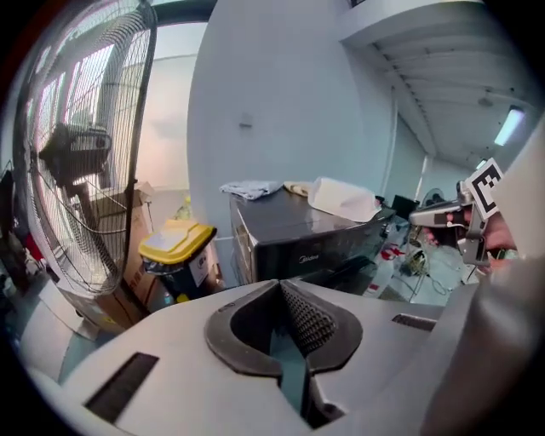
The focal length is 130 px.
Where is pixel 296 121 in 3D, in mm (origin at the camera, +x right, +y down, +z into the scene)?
(156, -715, 819)

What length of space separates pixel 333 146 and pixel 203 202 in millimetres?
1162

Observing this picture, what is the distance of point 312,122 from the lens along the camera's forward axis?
2.834ft

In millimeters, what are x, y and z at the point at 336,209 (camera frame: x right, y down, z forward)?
(159, -20, 317)

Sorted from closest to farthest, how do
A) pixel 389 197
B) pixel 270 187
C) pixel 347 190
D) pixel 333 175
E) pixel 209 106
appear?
pixel 347 190 → pixel 270 187 → pixel 209 106 → pixel 333 175 → pixel 389 197

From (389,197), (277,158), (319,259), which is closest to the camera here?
(319,259)

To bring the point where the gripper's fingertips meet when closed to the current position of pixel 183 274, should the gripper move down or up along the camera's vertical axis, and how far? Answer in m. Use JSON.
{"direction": "down", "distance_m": 0.270}

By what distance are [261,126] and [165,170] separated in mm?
886

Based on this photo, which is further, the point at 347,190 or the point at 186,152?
the point at 186,152

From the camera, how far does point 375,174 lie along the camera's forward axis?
4.718 feet

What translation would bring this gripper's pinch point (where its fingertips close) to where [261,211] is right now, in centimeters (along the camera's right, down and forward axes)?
(-4.2, -6.8, 20.8)

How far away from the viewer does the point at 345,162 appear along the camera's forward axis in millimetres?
1148

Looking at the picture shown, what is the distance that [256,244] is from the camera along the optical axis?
0.197m

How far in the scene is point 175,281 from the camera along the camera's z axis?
2.039 ft

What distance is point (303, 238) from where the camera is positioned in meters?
0.221

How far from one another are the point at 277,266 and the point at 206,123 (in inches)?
34.53

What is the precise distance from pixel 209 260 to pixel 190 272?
9.10 inches

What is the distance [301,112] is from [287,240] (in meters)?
1.027

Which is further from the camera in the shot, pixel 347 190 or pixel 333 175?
pixel 333 175

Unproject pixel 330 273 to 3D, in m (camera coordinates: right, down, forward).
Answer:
(0.142, 0.145, 0.302)

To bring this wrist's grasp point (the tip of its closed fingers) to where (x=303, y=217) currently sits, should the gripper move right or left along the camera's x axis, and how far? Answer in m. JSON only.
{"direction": "right", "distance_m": 0.058}

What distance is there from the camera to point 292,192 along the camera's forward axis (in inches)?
20.43

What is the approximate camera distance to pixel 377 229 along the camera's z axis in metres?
0.347

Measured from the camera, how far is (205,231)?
0.761 meters

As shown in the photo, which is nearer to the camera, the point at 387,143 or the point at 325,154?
the point at 325,154

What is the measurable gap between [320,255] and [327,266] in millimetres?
56

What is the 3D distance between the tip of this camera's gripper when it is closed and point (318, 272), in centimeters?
19.6
